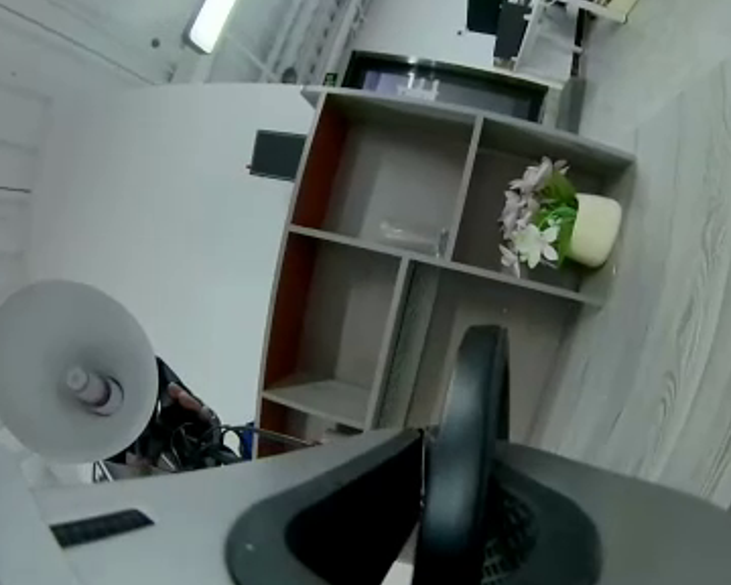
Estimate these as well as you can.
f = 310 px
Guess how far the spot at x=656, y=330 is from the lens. 25.7 cm
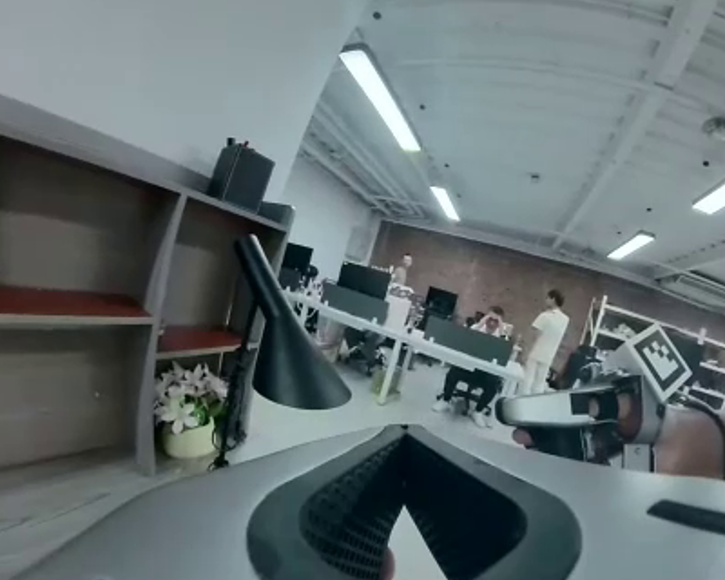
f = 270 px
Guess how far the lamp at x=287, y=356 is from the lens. 39.5 cm
